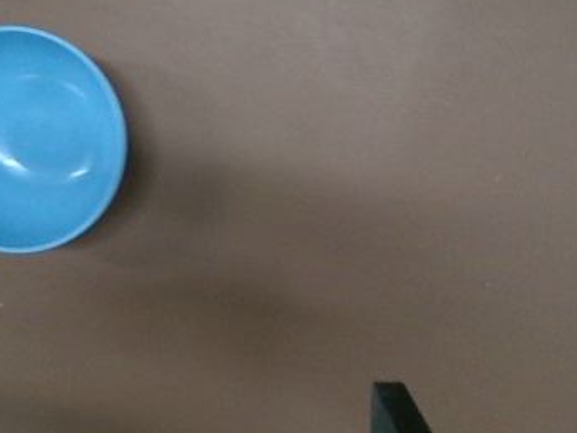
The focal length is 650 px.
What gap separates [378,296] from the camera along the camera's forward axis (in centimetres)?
44.6

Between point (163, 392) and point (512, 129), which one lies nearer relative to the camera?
point (512, 129)

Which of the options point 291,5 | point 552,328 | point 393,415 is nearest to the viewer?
point 393,415

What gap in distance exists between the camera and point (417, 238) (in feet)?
1.44

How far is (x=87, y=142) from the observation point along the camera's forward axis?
1.326 ft

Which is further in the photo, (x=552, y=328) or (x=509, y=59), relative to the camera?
(x=552, y=328)

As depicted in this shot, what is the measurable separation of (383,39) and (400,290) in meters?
0.17

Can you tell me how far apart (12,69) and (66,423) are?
250mm

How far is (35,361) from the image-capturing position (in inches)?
17.70

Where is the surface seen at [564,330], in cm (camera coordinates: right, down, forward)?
(18.0, 7.3, 45.3)

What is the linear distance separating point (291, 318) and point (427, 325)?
0.09 m

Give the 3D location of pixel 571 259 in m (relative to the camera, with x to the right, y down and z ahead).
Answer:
(0.182, 0.027, 0.444)

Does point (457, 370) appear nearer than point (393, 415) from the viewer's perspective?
No

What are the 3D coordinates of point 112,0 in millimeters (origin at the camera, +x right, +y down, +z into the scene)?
(-115, -141, 404)

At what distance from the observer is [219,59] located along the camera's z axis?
16.26 inches

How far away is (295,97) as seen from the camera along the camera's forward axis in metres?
0.42

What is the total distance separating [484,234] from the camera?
44.0 centimetres

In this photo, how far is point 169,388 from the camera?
0.46 metres

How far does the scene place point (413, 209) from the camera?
17.13 inches

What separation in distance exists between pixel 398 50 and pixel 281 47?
75mm

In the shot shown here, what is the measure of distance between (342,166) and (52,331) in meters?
0.23

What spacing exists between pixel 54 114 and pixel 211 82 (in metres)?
0.10

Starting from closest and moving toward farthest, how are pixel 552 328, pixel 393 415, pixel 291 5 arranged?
pixel 393 415 < pixel 291 5 < pixel 552 328
